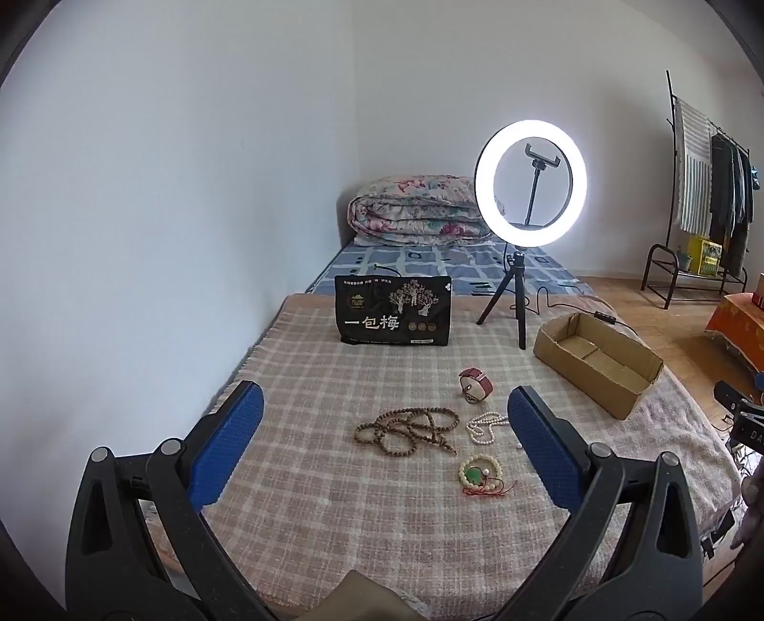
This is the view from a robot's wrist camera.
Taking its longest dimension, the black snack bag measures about 0.24m.
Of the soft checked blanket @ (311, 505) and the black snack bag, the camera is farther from the black snack bag.
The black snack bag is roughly 0.14m across.
